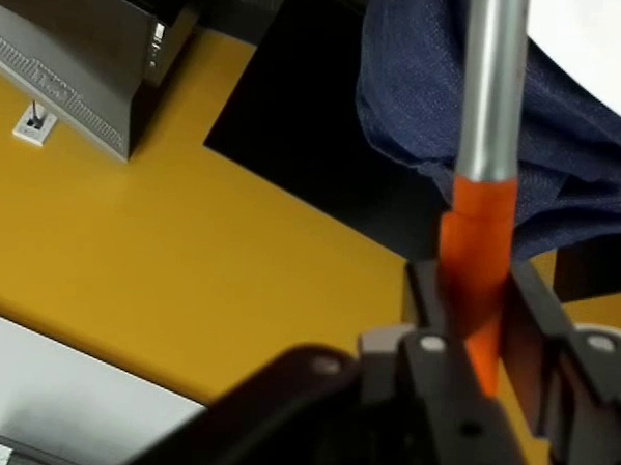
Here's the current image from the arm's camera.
**Depth estimate for the point at 151,126, please. Measure in meters.**
about 1.68m

**depth of the point at 345,367
Measure in meters.**
about 0.12m

**Which is more close to camera, the point at 104,439 or the point at 487,316?**
the point at 487,316

**In this picture, how far from the camera is the point at 74,438? Measure in meters.**
about 1.43m

**The point at 605,204 is how far from the camera? Measure in meters.**
about 0.64m

**I'd like the distance from the camera to the point at 340,345. Measure in meters.**
about 1.51m

**Please estimate how far the point at 487,316 lies from the point at 345,367. Measure in meters.**
about 0.05m

